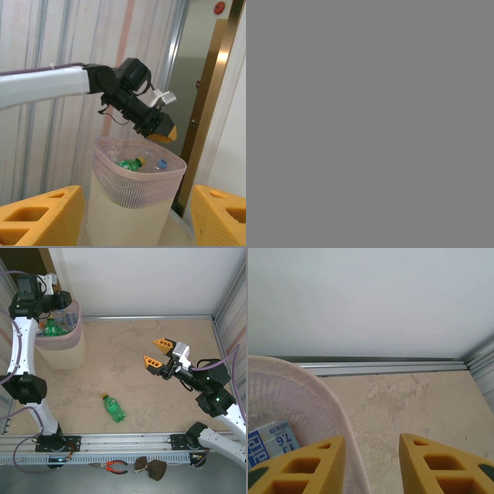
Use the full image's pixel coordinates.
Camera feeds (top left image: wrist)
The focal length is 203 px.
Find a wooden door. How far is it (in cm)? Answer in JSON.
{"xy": [214, 103], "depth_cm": 82.3}
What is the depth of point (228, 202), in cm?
7.3
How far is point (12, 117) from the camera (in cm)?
67.4
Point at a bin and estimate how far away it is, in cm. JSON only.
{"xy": [121, 205], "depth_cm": 51.8}
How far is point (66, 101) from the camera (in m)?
0.754
